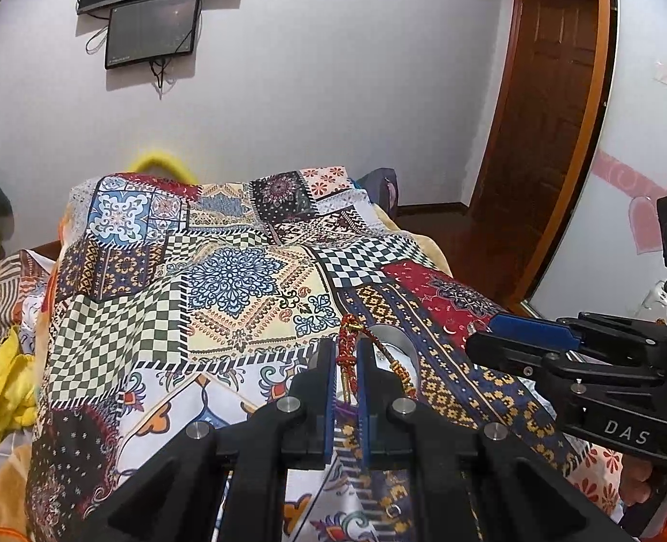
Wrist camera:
Prompt: what is distance between the point at <443, 196> and the point at <535, 402>
Give it in cm. Answer in a sentence.
Response: Between the point at <443, 196> and the point at <535, 402>, the distance is 205.1 centimetres.

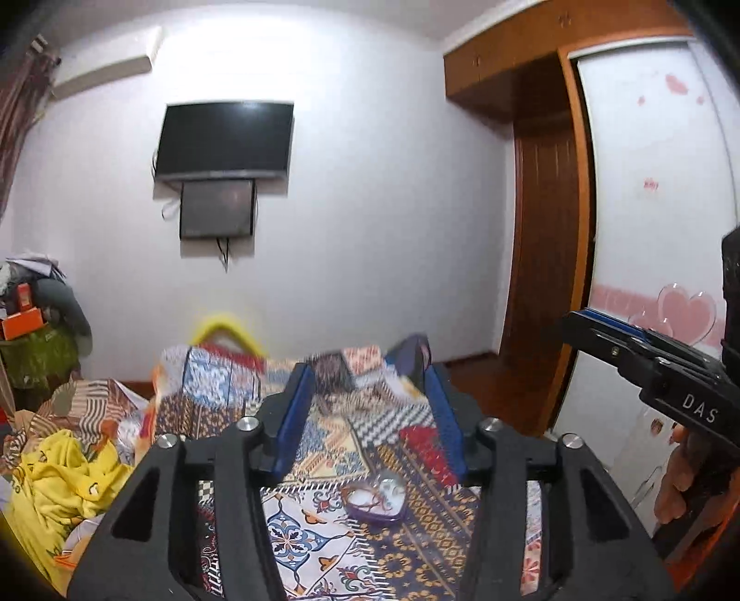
Prompt: what is distance between the point at <274, 76> and the point at <265, 213>
Give it in cm. Answer in a sentence.
Response: Between the point at <274, 76> and the point at <265, 213>, the distance is 84.9 centimetres.

